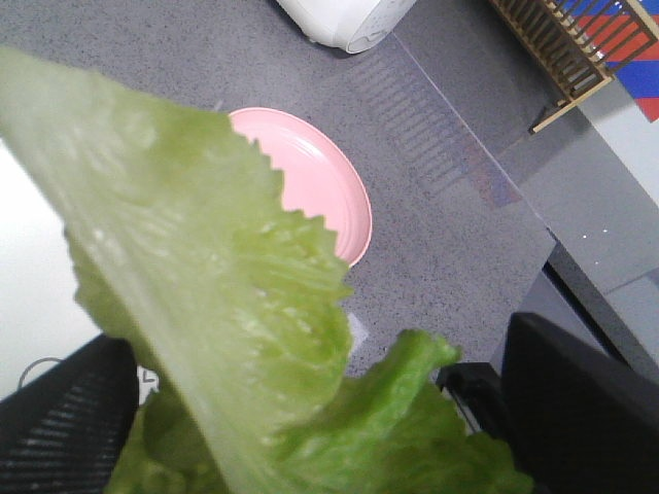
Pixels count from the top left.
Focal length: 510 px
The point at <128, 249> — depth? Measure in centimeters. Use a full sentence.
Looking through the camera, the point at <128, 249> is about 8.5 cm away.
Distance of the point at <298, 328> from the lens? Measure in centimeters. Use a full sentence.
From the viewpoint of this photo, the point at <298, 328> is 9.8 cm away.
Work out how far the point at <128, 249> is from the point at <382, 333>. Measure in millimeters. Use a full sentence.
The point at <128, 249> and the point at <382, 333> sit about 469 mm from each other.
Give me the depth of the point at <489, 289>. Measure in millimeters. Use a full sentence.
From the lens, the point at <489, 289> is about 683 mm away.
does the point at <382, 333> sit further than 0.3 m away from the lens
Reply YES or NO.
YES
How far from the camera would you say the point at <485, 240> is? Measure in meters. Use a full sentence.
Seen from the camera, the point at <485, 240> lies at a depth of 0.738 m.
